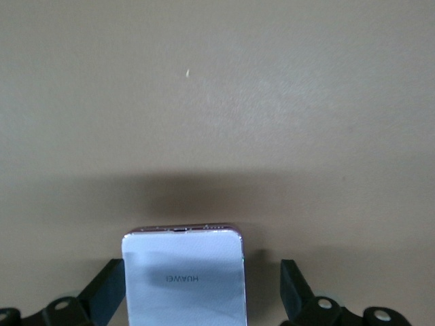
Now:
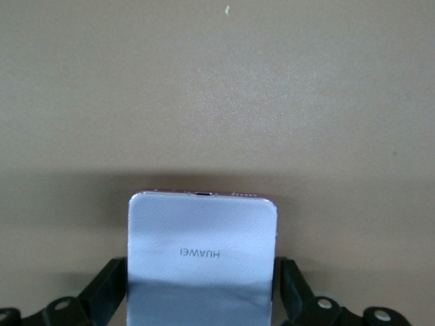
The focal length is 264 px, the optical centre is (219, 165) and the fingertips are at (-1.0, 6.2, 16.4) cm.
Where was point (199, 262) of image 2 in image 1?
[182, 285]
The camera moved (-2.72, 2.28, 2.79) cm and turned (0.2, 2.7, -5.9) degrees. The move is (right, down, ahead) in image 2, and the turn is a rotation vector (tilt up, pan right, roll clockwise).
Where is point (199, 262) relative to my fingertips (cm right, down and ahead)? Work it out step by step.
Match in image 1: (182, 285)
Lens distortion: small
Corrected for the turn = (182, 285) rotated by (-0.2, -2.7, 5.9) degrees = (157, 282)
Parallax in x = 157 − 199 = -42 px
Pixels from centre = 157 − 219 = -62 px
Depth = (focal length × move right − pixels from centre × move ahead) ÷ parallax = (264 × (-2.72) − (-62) × 2.79) ÷ (-42) = (-718.08 − (-172.98)) ÷ (-42) = -545.1 ÷ (-42) = 13.0 cm
Right of the camera = (x − centre x) × depth ÷ focal length = (199 − 219) × 13.0 ÷ 264 = -1.0 cm
Down from the camera = (y − centre y) × depth ÷ focal length = (262 − 165) × 13.0 ÷ 264 = 4.8 cm
From the fingertips = (right, down, depth) − fingertips = (-1.0, 4.8, 13.0) − (-1.0, 6.2, 16.4) = (0.0, -1.4, -3.4) cm
Between the fingers? maybe
